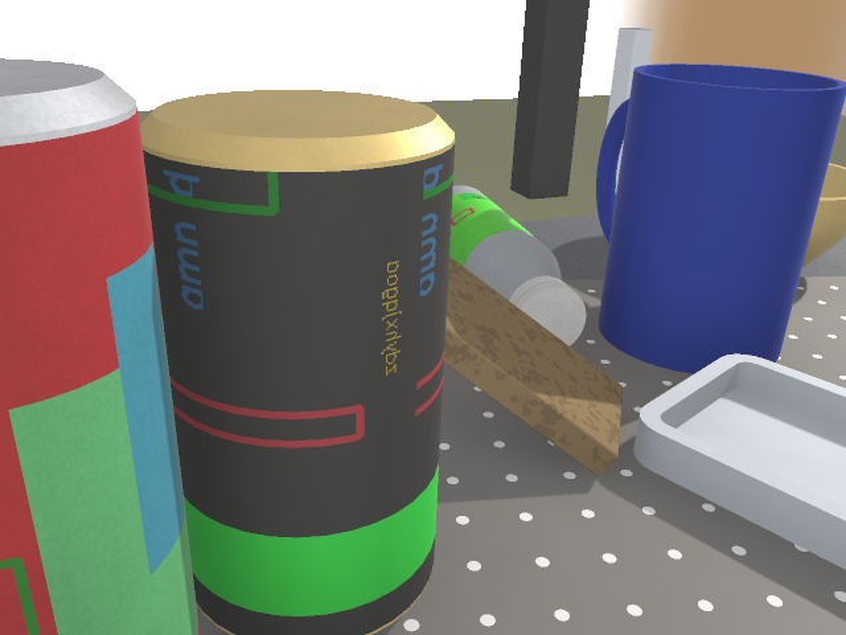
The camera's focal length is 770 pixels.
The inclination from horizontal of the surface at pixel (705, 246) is 90 degrees.
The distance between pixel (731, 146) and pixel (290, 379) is 20.6 cm.
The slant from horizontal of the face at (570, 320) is 90 degrees.
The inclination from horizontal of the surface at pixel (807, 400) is 90 degrees.
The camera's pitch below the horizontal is 24 degrees.
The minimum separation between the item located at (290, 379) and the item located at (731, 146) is 14.5 cm.
